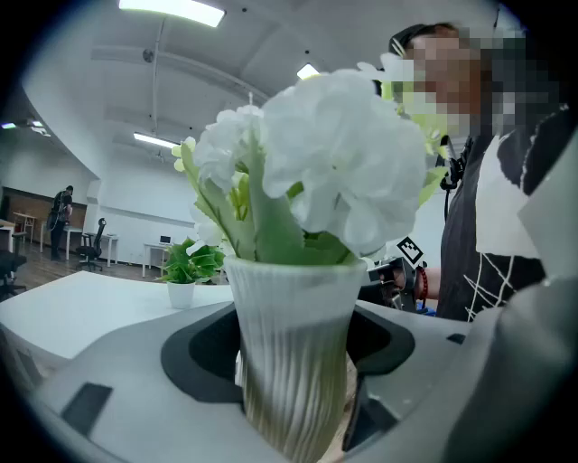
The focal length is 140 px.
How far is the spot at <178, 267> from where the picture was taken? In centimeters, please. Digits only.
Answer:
35.5
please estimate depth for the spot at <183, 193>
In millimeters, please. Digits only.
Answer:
3203
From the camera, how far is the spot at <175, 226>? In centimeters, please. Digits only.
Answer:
309.0
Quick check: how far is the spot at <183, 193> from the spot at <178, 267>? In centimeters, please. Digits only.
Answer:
407.6
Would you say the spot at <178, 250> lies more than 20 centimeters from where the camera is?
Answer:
Yes
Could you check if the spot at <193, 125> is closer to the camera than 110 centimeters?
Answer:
No
